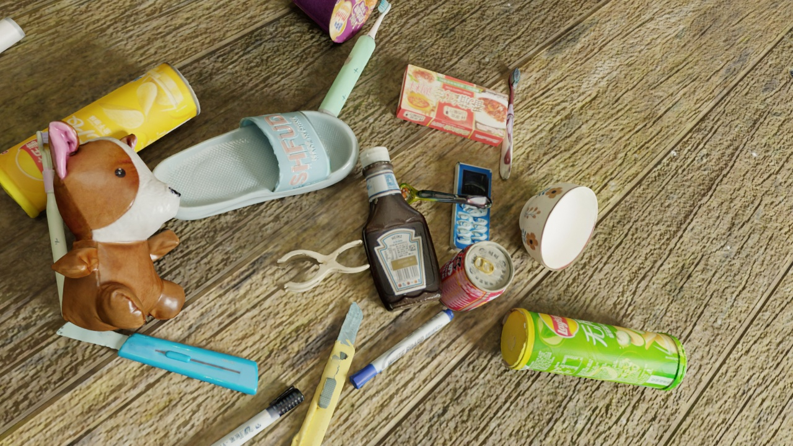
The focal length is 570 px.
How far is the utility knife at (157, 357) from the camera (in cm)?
58.6
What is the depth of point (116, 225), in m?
0.489
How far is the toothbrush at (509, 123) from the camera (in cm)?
81.1
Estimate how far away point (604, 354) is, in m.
0.651
